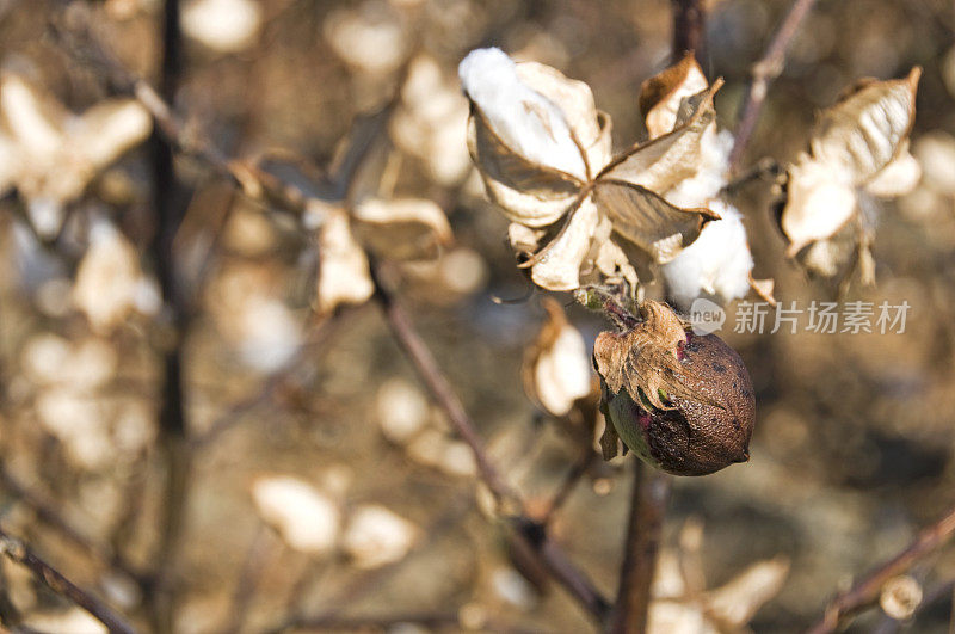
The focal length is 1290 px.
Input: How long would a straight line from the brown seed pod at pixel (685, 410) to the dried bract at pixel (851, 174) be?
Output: 3.9 inches
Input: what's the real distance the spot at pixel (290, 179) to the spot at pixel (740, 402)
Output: 7.2 inches
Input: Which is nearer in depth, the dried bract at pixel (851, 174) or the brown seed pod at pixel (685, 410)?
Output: the brown seed pod
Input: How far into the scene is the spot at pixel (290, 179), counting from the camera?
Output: 16.5 inches
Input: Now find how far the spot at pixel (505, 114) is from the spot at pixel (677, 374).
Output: 3.0 inches
